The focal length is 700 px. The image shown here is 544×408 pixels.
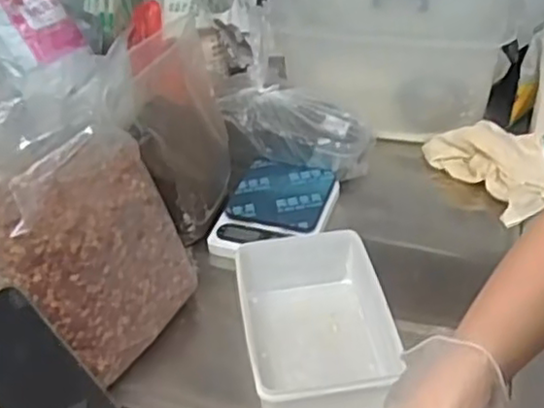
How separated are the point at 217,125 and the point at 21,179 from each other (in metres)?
0.337

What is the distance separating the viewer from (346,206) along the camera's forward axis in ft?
3.312

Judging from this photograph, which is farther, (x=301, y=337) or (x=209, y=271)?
(x=209, y=271)

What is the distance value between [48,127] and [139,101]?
15.7 centimetres

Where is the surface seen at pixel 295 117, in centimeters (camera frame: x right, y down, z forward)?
(3.4, -12.3, 98.6)

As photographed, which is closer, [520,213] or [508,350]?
[508,350]

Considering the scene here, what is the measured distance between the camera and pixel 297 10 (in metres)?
1.085

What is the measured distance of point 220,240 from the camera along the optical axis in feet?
2.935

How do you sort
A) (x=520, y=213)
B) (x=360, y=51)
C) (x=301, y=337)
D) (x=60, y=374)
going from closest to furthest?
(x=60, y=374) < (x=301, y=337) < (x=520, y=213) < (x=360, y=51)

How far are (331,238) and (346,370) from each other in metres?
0.153

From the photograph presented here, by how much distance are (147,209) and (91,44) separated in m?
0.335

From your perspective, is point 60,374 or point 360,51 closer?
point 60,374

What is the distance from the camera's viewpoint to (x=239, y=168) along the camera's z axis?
3.463 feet

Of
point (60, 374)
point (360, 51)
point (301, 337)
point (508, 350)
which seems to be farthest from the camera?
point (360, 51)

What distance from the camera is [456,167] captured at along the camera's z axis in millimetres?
991

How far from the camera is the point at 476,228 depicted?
104.9 cm

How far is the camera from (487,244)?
3.547 ft

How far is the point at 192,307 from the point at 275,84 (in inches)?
14.64

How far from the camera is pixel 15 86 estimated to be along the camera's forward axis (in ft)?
2.747

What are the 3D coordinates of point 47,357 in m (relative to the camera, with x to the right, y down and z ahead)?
(-0.200, 0.136, 0.627)

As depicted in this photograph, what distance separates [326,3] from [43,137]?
61.5cm

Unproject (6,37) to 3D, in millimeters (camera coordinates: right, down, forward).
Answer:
(-320, -201, 847)

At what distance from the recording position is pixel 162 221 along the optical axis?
2.525 feet
